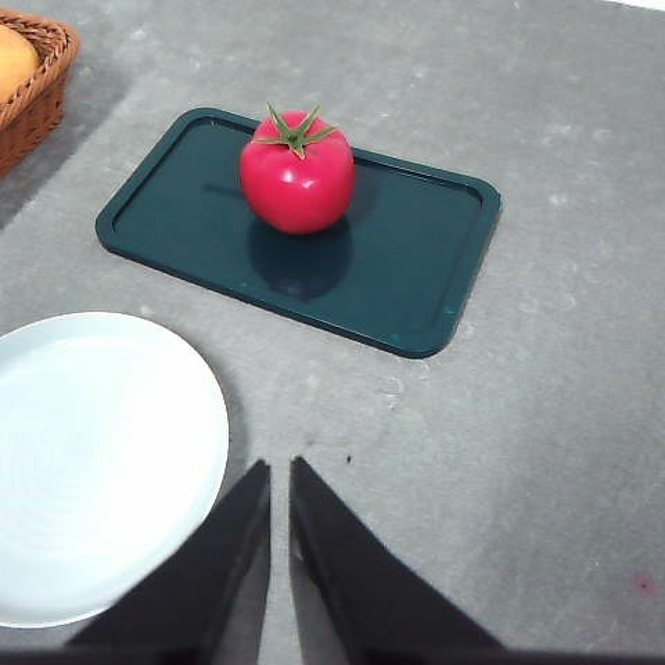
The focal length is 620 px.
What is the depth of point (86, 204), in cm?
48.1
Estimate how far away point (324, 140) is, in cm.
40.7
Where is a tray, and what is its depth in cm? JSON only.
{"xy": [384, 280], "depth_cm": 42.2}
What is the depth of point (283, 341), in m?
0.405
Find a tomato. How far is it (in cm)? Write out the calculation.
Location: (295, 166)
Edge pixels: (293, 233), (300, 111)
Apparent size = √((300 - 293)² + (233 - 111)²) = 122 px
Physical size ≈ 8.3 cm
Depth = focal length × physical size / apparent size = 620 × 8.3 / 122 = 42.2 cm
